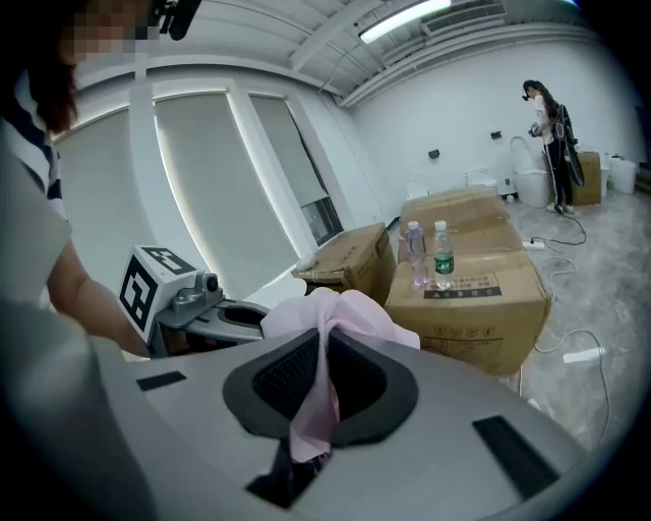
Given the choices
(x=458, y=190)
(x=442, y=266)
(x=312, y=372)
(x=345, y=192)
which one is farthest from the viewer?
(x=345, y=192)

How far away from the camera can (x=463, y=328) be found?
352 mm

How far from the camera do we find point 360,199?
6.864ft

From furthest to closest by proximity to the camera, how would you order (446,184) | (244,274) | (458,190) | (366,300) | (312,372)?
1. (446,184)
2. (244,274)
3. (458,190)
4. (366,300)
5. (312,372)

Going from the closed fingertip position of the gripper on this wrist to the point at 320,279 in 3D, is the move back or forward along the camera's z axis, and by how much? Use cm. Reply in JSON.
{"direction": "forward", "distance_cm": 70.1}

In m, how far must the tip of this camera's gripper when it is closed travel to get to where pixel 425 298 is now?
0.478

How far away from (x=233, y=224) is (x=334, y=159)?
57.10 inches

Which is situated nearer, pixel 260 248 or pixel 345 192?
pixel 260 248

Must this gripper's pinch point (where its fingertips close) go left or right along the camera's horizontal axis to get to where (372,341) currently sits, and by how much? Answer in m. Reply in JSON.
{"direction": "right", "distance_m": 0.034}

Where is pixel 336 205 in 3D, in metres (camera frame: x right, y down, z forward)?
(0.111, -0.660, 1.963)

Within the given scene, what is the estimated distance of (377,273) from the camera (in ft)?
2.984

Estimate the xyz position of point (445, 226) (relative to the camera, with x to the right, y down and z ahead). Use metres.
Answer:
(0.337, -0.083, 0.376)

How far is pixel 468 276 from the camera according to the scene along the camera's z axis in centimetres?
42.3

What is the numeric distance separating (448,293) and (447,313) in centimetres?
7.0

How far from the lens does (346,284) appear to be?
28.33 inches

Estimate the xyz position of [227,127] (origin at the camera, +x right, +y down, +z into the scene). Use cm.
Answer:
(-94.0, -119.6, 103.8)

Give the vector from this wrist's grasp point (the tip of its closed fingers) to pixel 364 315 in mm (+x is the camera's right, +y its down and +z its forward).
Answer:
(35, -7, 3)

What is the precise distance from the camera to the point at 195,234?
88.5 centimetres

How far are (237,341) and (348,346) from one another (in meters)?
0.089

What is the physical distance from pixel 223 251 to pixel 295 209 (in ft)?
2.270

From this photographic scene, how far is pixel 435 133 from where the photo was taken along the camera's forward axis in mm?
1755

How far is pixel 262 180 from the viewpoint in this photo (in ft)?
4.251

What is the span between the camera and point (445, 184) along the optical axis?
6.793ft

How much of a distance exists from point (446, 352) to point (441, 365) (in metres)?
0.603

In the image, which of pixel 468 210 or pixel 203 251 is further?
pixel 203 251

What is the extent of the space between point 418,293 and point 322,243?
1.540 metres

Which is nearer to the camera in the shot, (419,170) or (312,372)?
(312,372)
